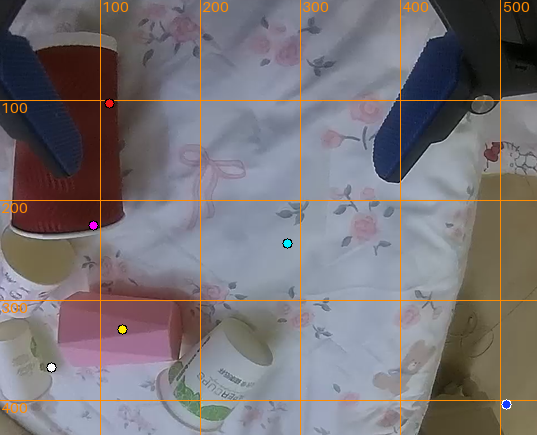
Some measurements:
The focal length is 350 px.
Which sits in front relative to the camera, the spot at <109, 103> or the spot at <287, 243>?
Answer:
The spot at <109, 103> is the nearer one.
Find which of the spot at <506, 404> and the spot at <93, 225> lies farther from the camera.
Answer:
The spot at <506, 404> is further.
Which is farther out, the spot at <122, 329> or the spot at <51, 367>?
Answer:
the spot at <51, 367>
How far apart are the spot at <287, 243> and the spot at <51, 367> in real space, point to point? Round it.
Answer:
Best guess: 32 centimeters.
